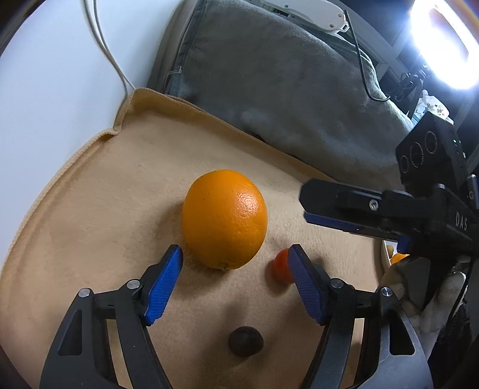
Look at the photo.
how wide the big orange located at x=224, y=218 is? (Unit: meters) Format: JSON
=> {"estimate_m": 0.059}
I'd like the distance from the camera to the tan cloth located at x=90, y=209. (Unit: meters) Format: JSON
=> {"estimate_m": 0.114}
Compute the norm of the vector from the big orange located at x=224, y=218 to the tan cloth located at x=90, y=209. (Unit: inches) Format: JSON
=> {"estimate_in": 4.4}
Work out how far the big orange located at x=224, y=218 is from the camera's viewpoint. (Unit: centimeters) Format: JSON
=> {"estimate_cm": 10.9}
